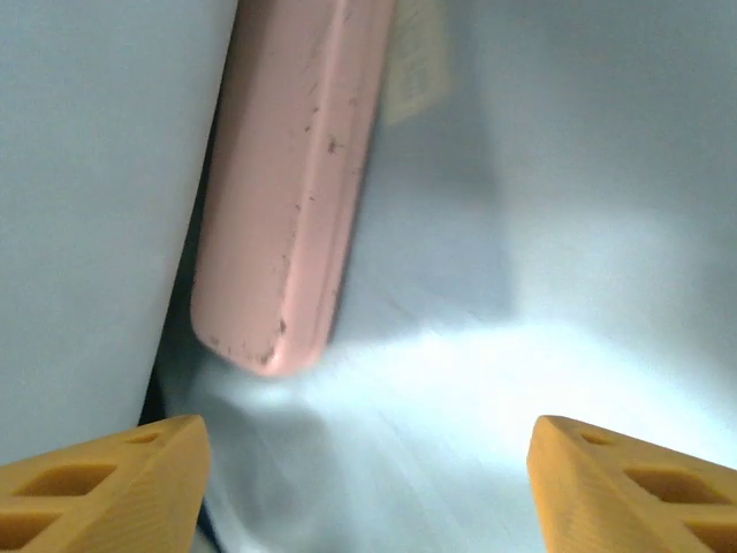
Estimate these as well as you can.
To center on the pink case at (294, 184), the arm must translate left.
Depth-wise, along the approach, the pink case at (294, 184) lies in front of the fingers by 8.3 centimeters.
